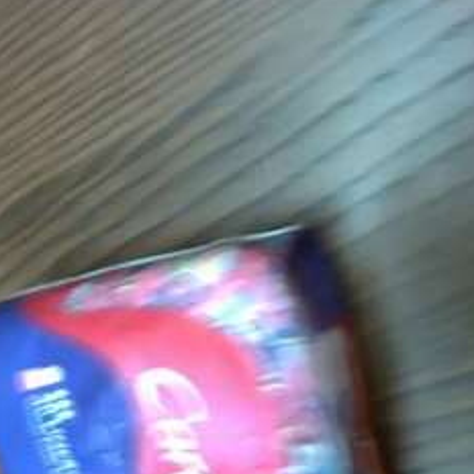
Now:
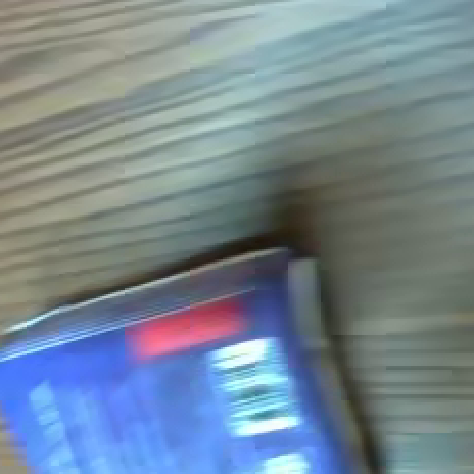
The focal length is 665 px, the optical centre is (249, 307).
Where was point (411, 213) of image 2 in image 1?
hidden
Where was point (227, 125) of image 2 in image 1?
out of view
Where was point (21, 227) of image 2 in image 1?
out of view
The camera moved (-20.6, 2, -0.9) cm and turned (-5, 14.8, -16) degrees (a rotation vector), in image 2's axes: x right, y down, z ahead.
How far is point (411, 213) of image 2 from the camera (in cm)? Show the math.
Same point in image 1: hidden, so can't triangulate
Depth by eye ≈ 25.4 cm
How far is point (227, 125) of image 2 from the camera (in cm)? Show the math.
Same point in image 1: out of view, so can't triangulate
Depth by eye ≈ 25.5 cm
